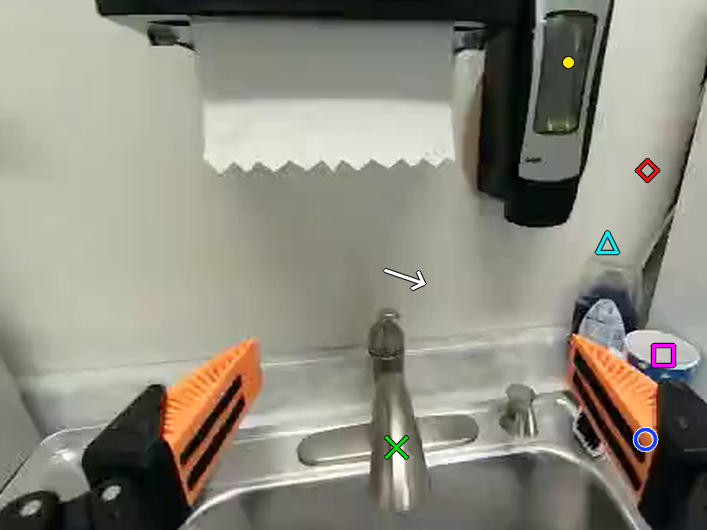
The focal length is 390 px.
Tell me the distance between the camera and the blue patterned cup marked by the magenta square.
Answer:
0.466 m
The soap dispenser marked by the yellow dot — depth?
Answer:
0.389 m
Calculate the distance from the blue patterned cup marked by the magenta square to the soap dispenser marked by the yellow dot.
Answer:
0.394 m
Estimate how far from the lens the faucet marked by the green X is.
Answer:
0.326 m
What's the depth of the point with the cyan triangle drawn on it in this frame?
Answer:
0.576 m
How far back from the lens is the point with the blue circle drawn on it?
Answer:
0.110 m
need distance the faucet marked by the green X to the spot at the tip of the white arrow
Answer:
0.310 m
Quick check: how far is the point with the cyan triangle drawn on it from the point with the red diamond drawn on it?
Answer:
0.122 m
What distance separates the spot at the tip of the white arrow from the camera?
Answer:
0.601 m
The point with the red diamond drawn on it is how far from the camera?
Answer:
0.529 m
